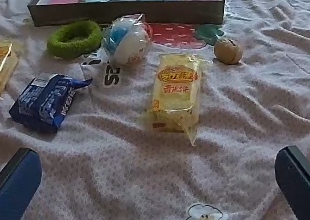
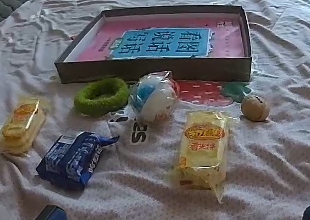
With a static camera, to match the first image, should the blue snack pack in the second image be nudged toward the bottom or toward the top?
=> toward the top
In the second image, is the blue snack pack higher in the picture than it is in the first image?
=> no
